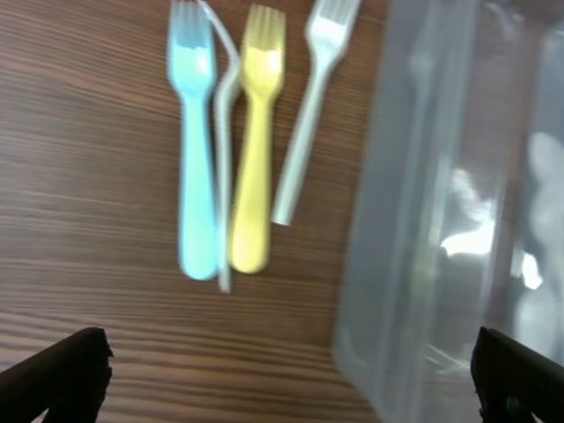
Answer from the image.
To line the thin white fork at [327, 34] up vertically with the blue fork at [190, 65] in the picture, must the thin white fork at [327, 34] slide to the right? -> No
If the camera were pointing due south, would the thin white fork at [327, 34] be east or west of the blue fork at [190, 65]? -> West
